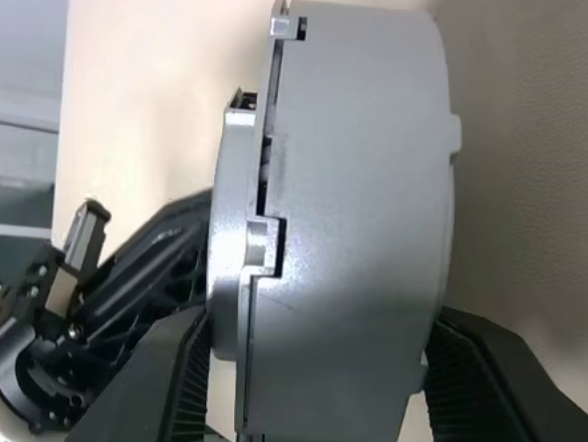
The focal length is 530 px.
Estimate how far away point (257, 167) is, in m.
0.08
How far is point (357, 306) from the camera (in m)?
0.08
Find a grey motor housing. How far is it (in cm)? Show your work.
Location: (331, 217)
Edges: (210, 223), (448, 247)
Apparent span = sqrt((448 - 210)^2 + (247 - 223)^2) = 239 px
Actual span: about 3.8 cm
Distance from the camera = focal length * actual span / apparent span = 530 * 3.8 / 239 = 8.4 cm
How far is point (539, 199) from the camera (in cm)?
10.8
